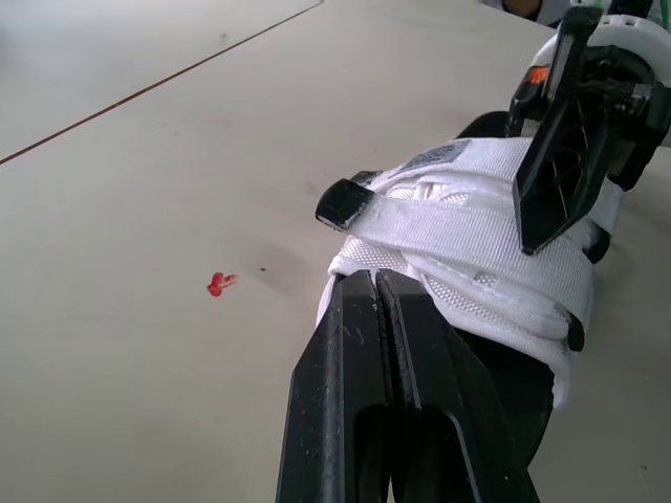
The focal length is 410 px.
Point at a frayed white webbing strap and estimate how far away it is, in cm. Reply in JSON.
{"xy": [438, 225], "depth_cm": 15.2}
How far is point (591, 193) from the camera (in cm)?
14.6
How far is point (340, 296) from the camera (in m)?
0.080
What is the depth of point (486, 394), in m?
0.062
